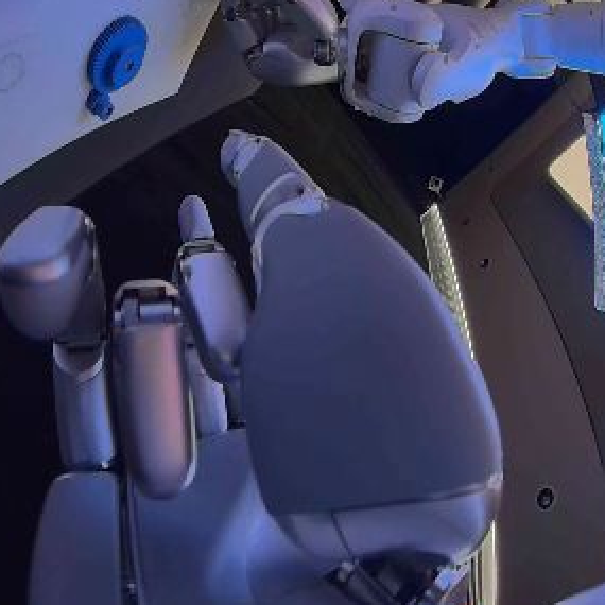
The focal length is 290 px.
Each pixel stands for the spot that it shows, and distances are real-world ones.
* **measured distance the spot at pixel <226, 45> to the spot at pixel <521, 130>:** 10.3 feet
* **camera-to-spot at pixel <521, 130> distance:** 7.3 feet
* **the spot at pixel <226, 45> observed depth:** 1.2 feet
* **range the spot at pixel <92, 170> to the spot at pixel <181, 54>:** 0.6 feet
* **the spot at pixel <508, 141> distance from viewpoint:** 7.7 feet
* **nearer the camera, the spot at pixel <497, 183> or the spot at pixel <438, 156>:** the spot at pixel <497, 183>
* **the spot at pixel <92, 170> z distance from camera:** 1.0 feet
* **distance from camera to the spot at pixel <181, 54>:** 0.9 feet
